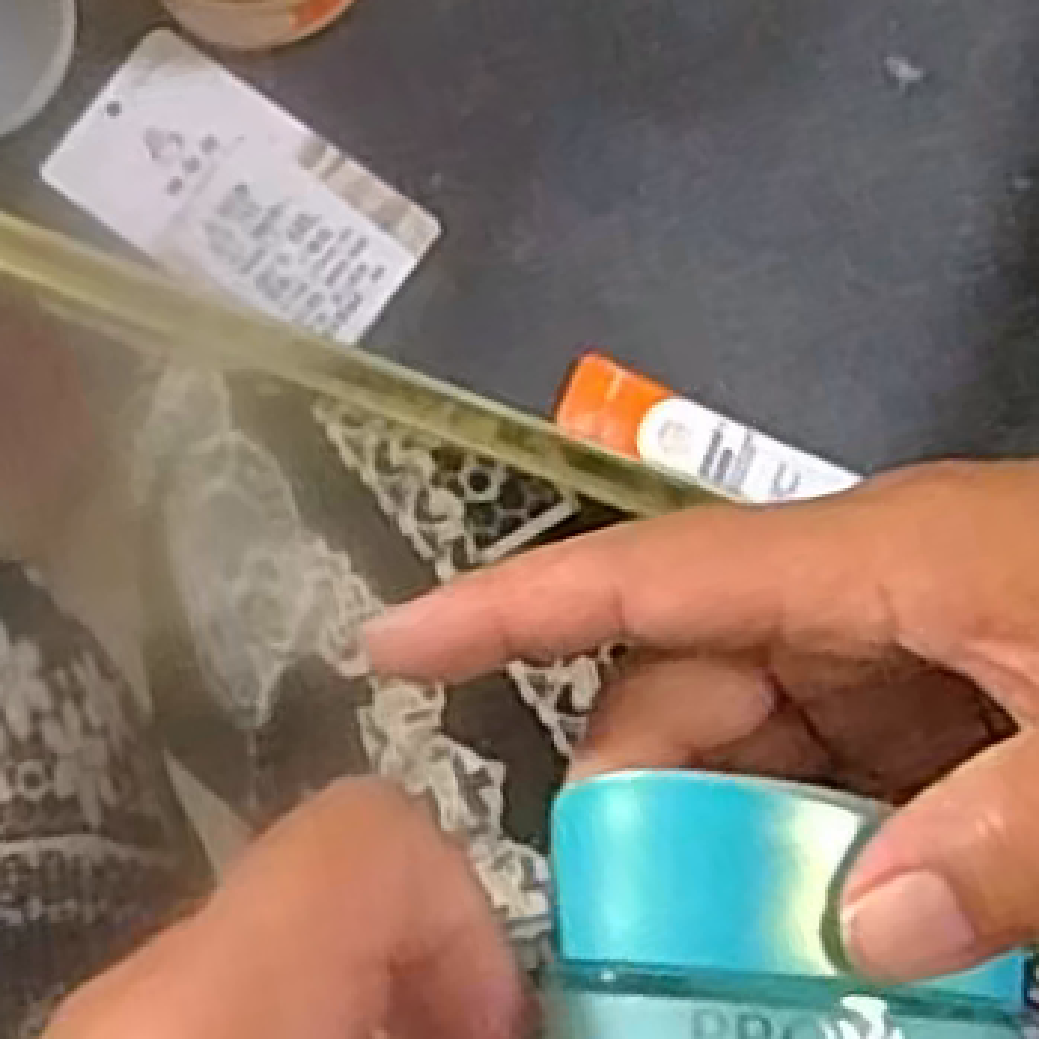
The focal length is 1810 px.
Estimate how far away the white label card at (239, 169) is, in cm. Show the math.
Endpoints: (96, 95), (387, 307)
True size ~ 9.0 cm
Size in pixels = sqrt((387 - 96)**2 + (307 - 95)**2) = 360 px
Depth = focal length * true size / size in pixels = 1810 * 9.0 / 360 = 45.2 cm
